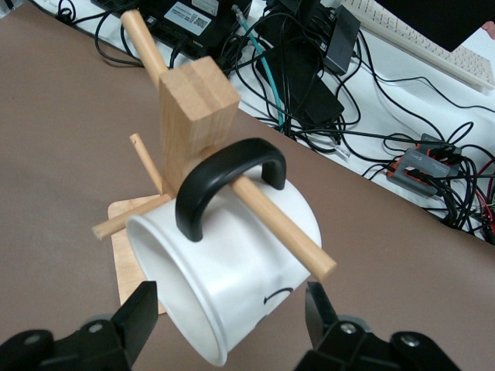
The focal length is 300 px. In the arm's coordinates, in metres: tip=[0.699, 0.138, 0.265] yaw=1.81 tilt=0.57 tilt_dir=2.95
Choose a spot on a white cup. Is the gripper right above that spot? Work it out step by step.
White cup: at (220, 282)
Going straight down, the gripper lands at: (231, 302)
Gap right in the picture ≈ -0.011 m
Gap up in the picture ≈ 0.007 m
Picture right, in the arm's axes = (cos(yaw), sin(yaw)) = (cos(1.81), sin(1.81)) = (-0.237, 0.972)
Picture up, in the arm's axes = (-sin(yaw), cos(yaw)) = (-0.972, -0.237)
Move = gap right × picture right + gap up × picture up = -0.011 × (-0.237, 0.972) + 0.007 × (-0.972, -0.237) = (-0.004, -0.012) m
Target = tip + move = (0.699, 0.138) + (-0.004, -0.012) = (0.695, 0.126) m
Distance to move = √((-0.004)² + (-0.012)²) = 0.013 m
Lined up (within 0.02 m)? 0.013 < 0.02, so yes
